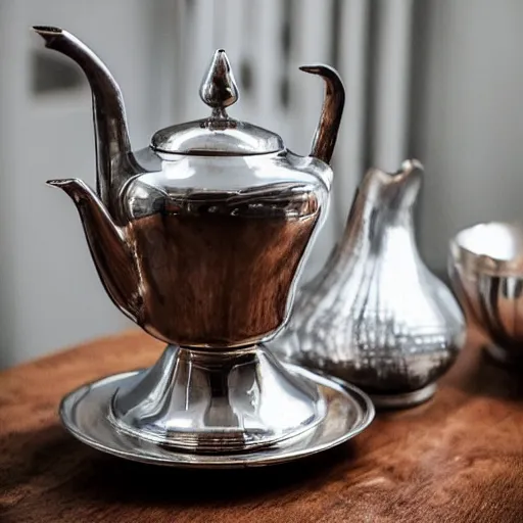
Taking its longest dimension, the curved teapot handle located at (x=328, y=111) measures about 63 millimetres.
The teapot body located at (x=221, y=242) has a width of 130 millimetres.
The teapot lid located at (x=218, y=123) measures 77 millimetres across.
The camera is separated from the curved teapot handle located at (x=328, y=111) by 997 millimetres.
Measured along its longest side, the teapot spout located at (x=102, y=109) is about 115 millimetres.
